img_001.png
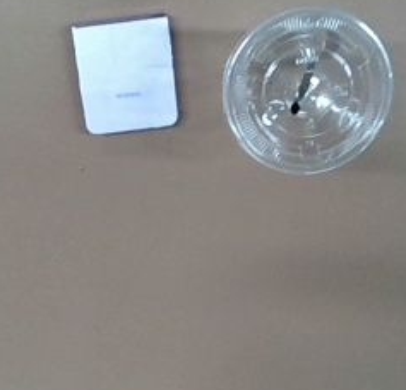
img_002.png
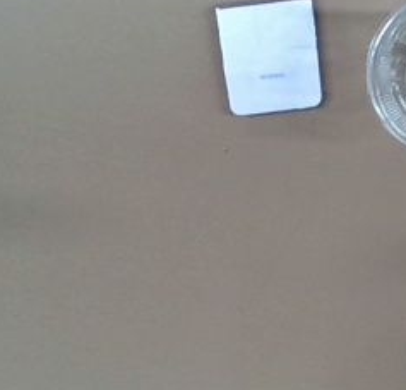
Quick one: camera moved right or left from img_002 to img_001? right
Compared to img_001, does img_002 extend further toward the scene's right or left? left
